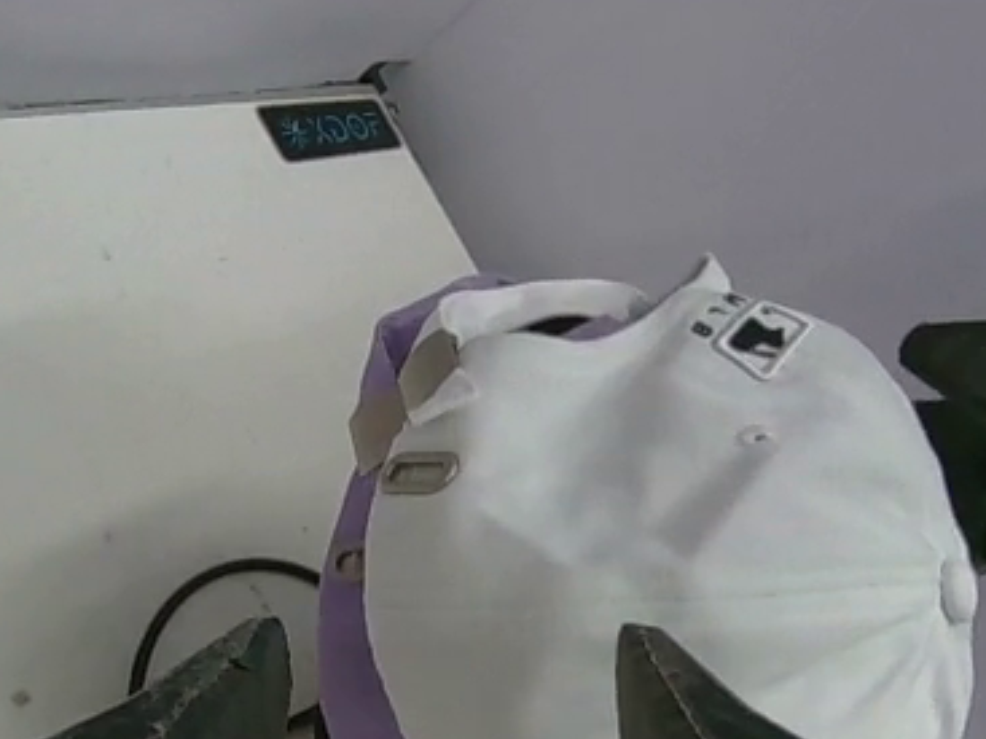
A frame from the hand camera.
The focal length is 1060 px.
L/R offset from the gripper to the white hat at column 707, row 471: Right by 5.5 centimetres.
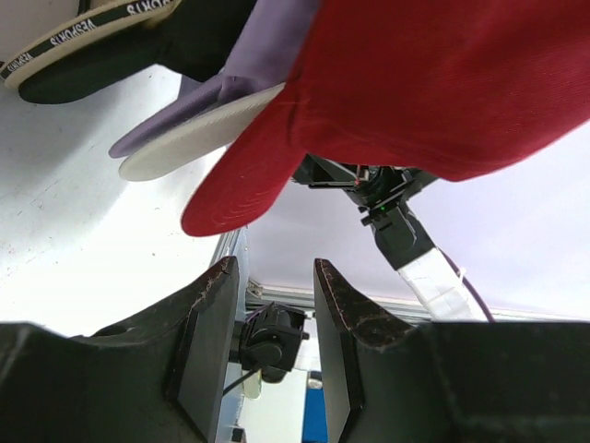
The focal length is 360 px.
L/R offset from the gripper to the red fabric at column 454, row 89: Right by 5.2 centimetres.
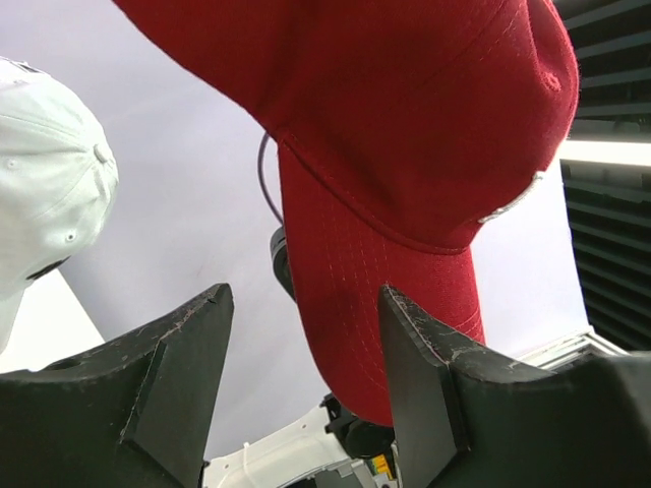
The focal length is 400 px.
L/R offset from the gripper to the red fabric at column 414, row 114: Right by 4.0 centimetres.
